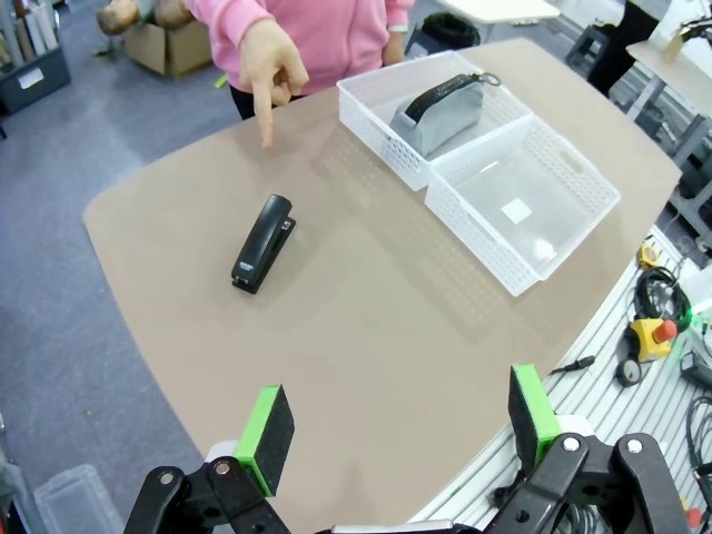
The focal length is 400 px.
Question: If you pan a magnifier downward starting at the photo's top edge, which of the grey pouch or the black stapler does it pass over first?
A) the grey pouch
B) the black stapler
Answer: A) the grey pouch

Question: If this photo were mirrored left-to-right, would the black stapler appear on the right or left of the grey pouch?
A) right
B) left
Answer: A) right

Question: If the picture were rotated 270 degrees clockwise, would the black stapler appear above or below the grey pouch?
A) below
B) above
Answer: A) below

